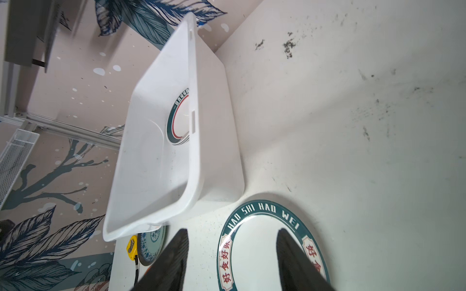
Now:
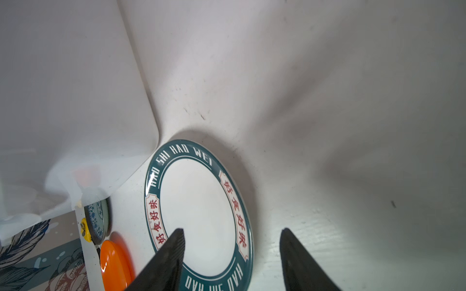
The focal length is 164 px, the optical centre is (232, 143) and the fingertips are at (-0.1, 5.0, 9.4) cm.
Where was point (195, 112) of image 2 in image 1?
[283, 183]
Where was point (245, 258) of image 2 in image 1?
out of view
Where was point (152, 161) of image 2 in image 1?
[237, 209]
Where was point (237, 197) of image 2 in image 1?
[321, 261]
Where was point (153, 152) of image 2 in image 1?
[236, 201]
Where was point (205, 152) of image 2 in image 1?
[294, 217]
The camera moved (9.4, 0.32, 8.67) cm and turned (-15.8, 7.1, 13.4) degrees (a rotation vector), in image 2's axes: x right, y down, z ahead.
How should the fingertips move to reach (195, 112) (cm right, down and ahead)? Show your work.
Same point in image 1: (283, 183)
Lens distortion: small
With the camera's turn undone = (283, 183) rotated by (15.8, -7.1, -13.4) degrees = (263, 127)
Parallax in x = 263 - 195 = 68 px
Pixels from centre = 263 - 232 = 31 px
Depth = (focal length · move right - pixels from centre · move ahead) / parallax = (164 · 9.4 - 31 · 8.67) / 68 = (1541.6 - 268.77) / 68 = 1272.83 / 68 = 18.7 cm
Right of the camera ≈ -4.1 cm
Down from the camera ≈ -3.3 cm
From the fingertips = (right, down, depth) - fingertips = (-4.1, -3.3, 18.7) - (-0.1, 5.0, 9.4) = (-4.0, -8.3, 9.3) cm
Would the fingertips close on that exact spot? no
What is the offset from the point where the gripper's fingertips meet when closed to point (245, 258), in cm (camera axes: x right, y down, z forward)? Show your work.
Same point in image 1: out of view, so can't triangulate
Depth ≈ 14.6 cm
Right of the camera ≈ 1.2 cm
Down from the camera ≈ 9.7 cm
From the fingertips = (right, down, depth) - fingertips = (1.2, 9.7, 14.6) - (-0.1, 5.0, 9.4) = (1.3, 4.7, 5.2) cm
Would the fingertips close on that exact spot? no
